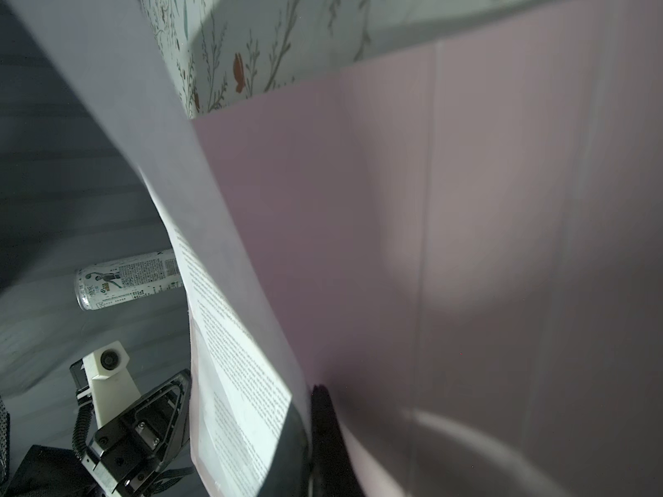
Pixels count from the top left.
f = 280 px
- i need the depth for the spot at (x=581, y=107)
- Depth: 3.6cm.
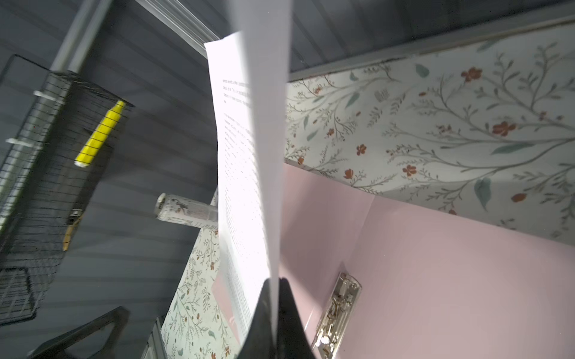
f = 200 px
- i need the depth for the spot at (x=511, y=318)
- Depth: 16.6cm.
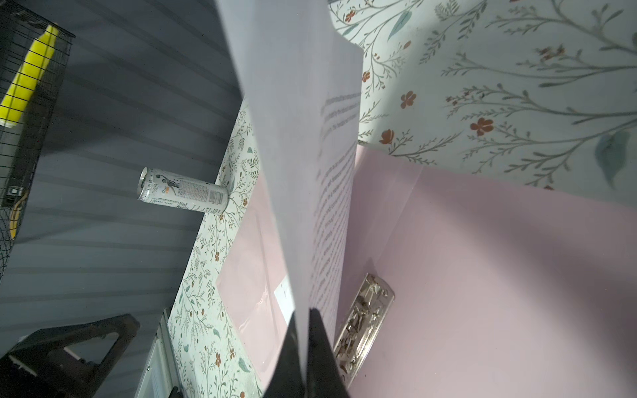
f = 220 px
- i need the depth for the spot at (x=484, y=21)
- Depth: 19.6cm.
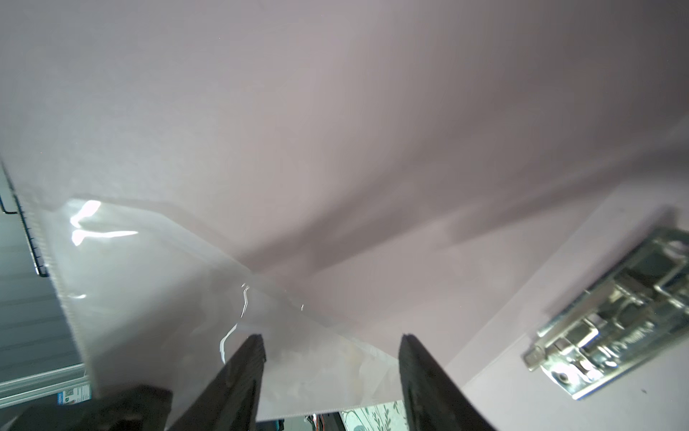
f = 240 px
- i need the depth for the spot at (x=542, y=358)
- Depth: 15.1cm.
